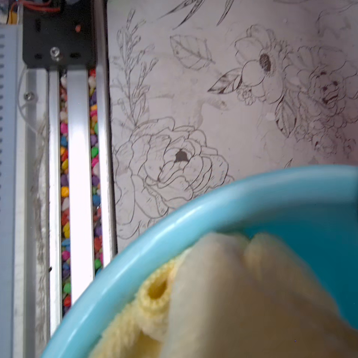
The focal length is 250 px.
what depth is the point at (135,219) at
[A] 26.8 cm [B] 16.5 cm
[A] 26.8 cm
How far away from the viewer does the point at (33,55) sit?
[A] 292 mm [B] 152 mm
[A] 292 mm
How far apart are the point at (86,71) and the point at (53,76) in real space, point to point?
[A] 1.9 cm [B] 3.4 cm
[B] 3.4 cm
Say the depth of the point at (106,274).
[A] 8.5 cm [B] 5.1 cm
[A] 8.5 cm
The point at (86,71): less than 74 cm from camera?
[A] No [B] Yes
[B] Yes
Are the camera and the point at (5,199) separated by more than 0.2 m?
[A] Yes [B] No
[A] Yes
